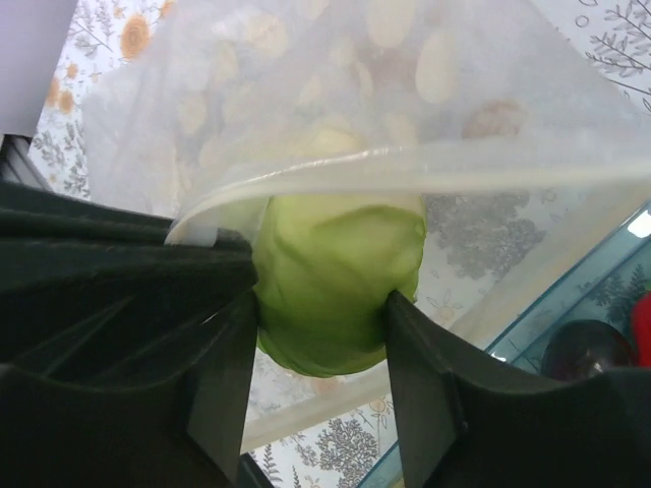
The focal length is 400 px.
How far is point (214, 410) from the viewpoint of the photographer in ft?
0.276

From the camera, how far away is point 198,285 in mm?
104

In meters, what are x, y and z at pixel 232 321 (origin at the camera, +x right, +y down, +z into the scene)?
(-0.025, 0.020, 0.108)

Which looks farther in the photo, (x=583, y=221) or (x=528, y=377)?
(x=583, y=221)

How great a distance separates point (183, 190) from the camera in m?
0.387

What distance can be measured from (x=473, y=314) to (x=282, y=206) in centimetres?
19.1

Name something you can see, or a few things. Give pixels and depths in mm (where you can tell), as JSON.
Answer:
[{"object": "green cabbage", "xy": [336, 280], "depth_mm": 122}, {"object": "zipper", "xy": [407, 167]}]

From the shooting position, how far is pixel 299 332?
0.432ft

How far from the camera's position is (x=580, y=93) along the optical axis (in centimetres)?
22.4

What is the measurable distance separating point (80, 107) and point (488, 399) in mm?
555

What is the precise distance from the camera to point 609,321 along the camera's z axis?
228 mm

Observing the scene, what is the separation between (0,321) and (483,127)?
24.5 cm

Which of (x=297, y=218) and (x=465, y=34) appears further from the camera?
(x=465, y=34)

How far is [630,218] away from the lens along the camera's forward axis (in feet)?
0.725

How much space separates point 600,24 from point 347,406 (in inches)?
11.86

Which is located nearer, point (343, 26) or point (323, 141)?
point (323, 141)

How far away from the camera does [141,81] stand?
0.411 metres

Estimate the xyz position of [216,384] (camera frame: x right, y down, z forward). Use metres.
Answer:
(-0.024, 0.029, 0.086)
